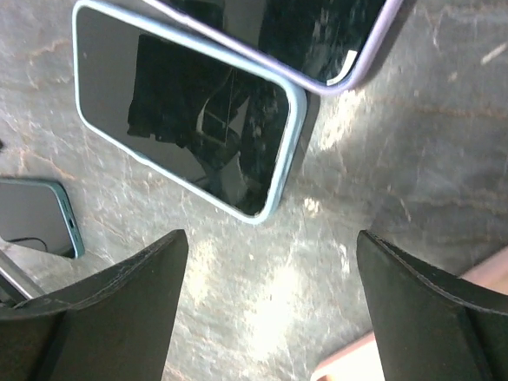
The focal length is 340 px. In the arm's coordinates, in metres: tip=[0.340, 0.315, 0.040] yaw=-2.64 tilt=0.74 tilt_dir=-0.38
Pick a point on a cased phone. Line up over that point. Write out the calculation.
Cased phone: at (187, 121)
Spot straight below the gripper: (299, 217)
Gap right in the image ≈ -0.058 m
Gap up in the image ≈ 0.046 m
Image right, in the arm's axes = (cos(yaw), sin(yaw)) = (cos(-2.64), sin(-2.64)) = (-0.877, -0.481)
Image up, in the arm's axes = (-sin(yaw), cos(yaw)) = (0.481, -0.877)
Move = gap right · image right + gap up · image up = -0.058 · (-0.877, -0.481) + 0.046 · (0.481, -0.877) = (0.073, -0.012) m
Goal = tip + move = (0.340, 0.315) + (0.073, -0.012) = (0.413, 0.303) m
Distance to move = √(0.073² + (-0.012)²) = 0.074 m
Lined up before the move (within 0.02 m)? 0.074 ≥ 0.02, so no
